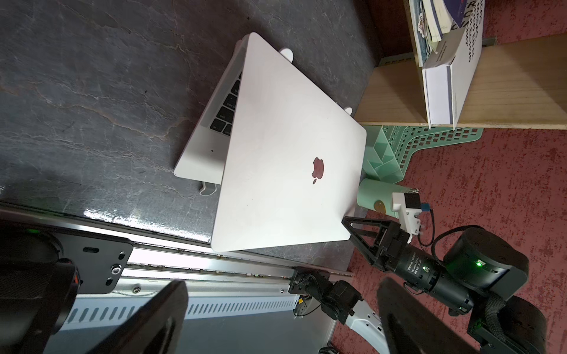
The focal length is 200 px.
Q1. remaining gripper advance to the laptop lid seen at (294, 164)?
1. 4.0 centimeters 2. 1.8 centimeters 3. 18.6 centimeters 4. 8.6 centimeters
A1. 3

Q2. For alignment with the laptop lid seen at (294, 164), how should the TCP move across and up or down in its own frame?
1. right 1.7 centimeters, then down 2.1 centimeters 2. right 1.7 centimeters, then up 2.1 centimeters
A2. 1

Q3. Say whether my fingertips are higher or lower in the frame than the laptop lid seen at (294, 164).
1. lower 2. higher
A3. 1

